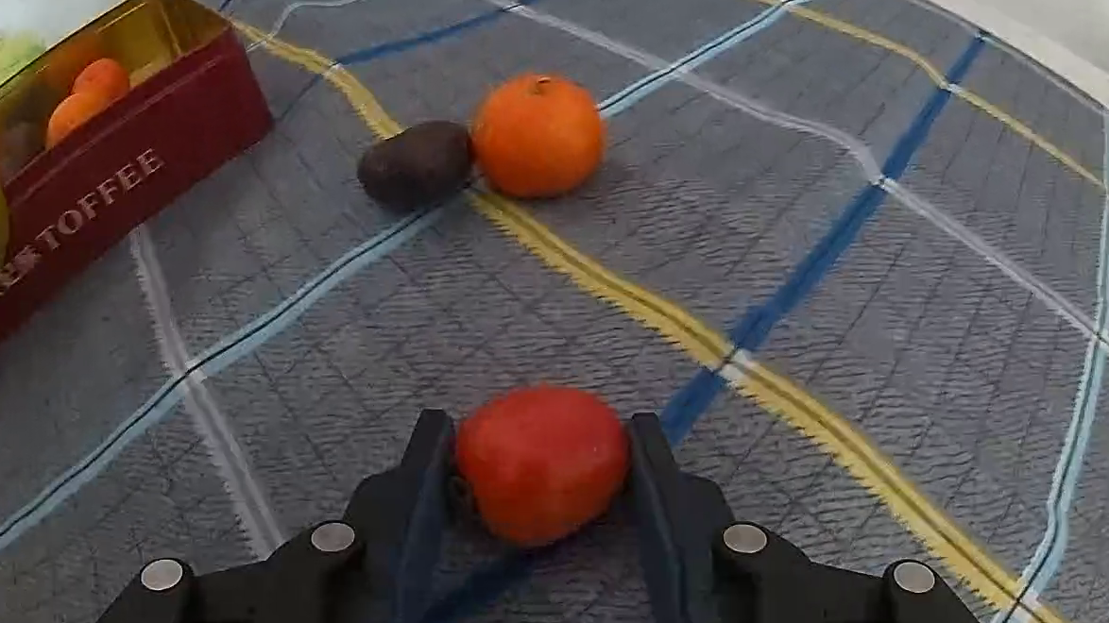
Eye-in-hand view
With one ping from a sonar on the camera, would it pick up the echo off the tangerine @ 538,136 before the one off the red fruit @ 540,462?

no

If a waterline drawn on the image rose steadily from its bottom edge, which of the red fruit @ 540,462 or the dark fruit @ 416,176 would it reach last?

the dark fruit

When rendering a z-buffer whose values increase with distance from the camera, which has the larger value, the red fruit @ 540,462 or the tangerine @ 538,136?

the tangerine

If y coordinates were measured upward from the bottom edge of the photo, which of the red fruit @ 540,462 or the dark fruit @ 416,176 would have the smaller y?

the red fruit

